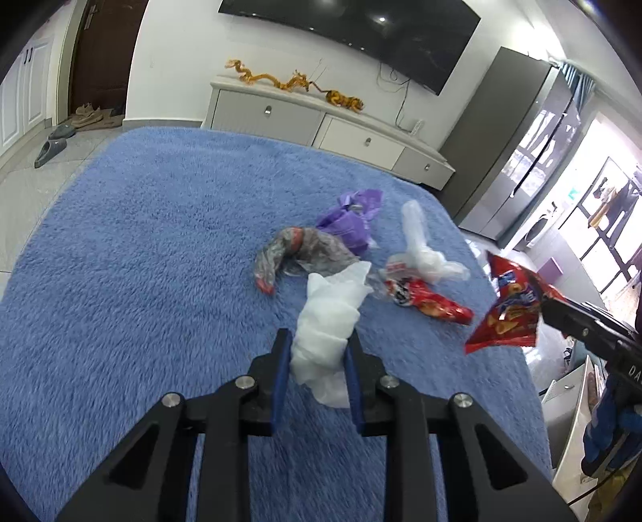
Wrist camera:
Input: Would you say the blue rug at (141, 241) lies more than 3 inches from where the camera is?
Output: Yes
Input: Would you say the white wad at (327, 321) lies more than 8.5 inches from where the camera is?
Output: No
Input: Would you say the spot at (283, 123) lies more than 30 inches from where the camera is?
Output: Yes
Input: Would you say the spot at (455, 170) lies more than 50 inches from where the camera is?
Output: Yes
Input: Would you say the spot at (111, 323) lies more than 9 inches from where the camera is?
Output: No
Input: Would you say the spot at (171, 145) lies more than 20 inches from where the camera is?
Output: No
